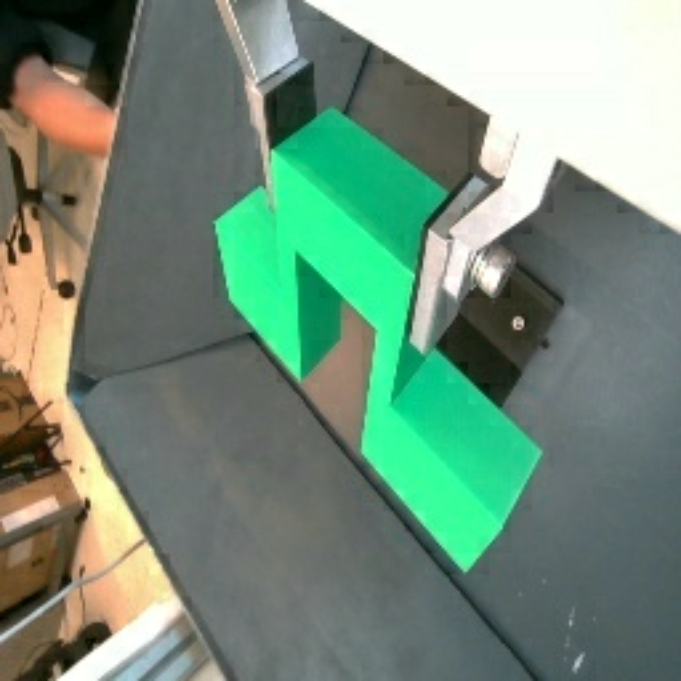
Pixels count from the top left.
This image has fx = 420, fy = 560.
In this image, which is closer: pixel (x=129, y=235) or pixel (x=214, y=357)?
Pixel (x=129, y=235).

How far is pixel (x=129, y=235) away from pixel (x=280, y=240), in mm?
368 mm.

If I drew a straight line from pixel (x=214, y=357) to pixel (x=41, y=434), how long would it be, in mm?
2766 mm.

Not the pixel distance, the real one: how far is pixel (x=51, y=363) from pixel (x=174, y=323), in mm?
2645 mm.

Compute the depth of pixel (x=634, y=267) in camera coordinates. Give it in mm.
332 mm.

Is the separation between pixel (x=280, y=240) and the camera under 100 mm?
No.

